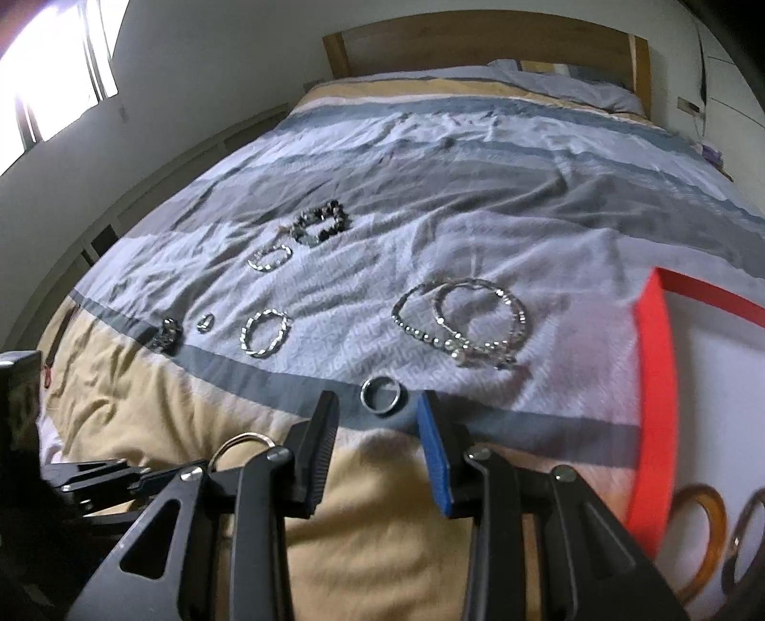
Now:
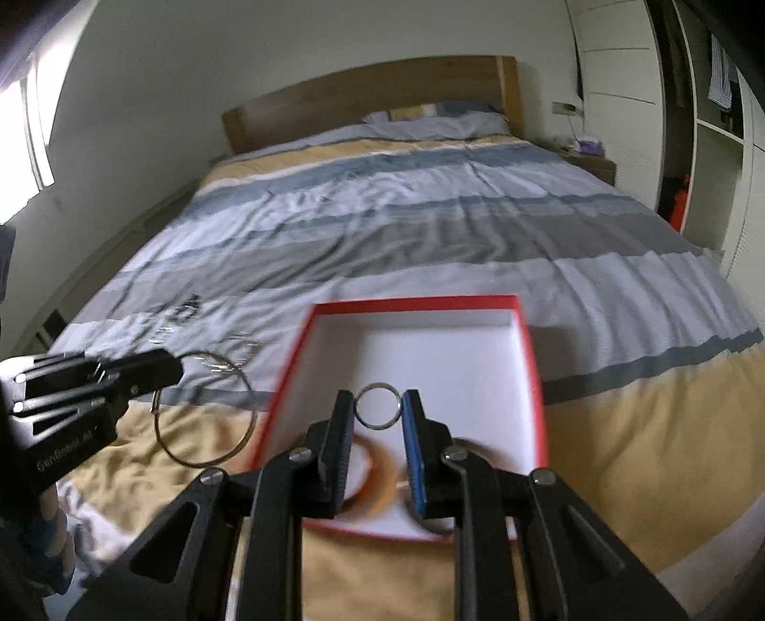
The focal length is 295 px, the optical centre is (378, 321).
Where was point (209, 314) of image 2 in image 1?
[375, 233]
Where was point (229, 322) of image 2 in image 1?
[430, 252]
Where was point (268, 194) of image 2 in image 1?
[400, 112]
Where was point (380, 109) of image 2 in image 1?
[508, 56]
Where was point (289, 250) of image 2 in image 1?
[486, 169]
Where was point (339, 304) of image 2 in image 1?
[680, 278]
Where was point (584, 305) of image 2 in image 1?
out of view
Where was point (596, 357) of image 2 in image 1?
out of view
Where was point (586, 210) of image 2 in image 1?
out of view
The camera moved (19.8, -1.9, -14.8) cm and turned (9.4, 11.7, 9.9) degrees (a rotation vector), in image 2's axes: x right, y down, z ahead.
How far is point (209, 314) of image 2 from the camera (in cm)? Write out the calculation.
In image 1: (375, 233)
Lens distortion: too large to triangulate
Depth by eye ≈ 39.9 cm
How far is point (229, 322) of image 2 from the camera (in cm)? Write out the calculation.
In image 1: (430, 252)
Lens distortion: too large to triangulate
Depth by eye ≈ 37.2 cm
